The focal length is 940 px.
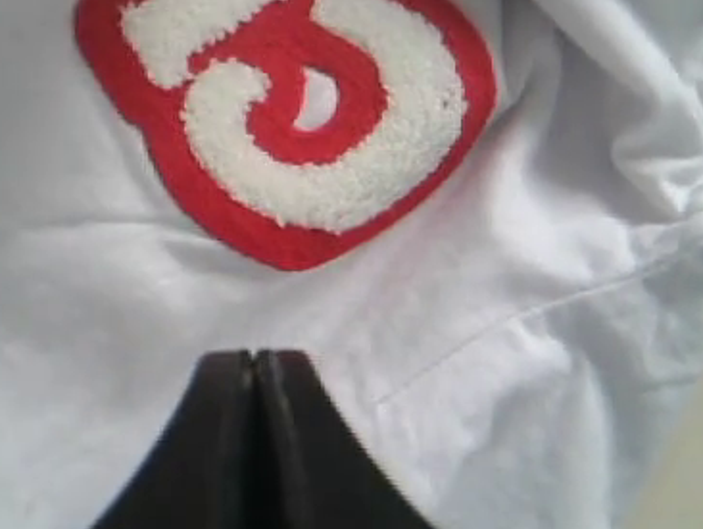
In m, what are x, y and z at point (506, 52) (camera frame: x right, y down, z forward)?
(0.037, -0.050, 0.227)

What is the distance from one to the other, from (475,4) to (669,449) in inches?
4.32

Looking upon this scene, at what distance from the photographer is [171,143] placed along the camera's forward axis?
199 mm

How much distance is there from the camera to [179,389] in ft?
0.66

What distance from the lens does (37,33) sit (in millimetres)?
193

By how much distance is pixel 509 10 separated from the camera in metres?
0.23

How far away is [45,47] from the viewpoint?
194 millimetres

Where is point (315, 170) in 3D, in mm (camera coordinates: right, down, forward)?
(-8, -20, 204)

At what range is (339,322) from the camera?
20.9cm

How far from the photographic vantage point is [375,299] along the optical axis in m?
0.21

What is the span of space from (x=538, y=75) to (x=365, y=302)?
69 millimetres

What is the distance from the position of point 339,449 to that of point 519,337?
4.52 inches

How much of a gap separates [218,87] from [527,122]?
0.07m

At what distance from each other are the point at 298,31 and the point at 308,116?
0.02 m

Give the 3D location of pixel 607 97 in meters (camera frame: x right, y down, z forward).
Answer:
(0.057, -0.038, 0.220)

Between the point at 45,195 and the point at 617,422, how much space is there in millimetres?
126

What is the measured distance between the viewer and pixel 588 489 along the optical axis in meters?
0.20

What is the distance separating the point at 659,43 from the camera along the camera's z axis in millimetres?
221
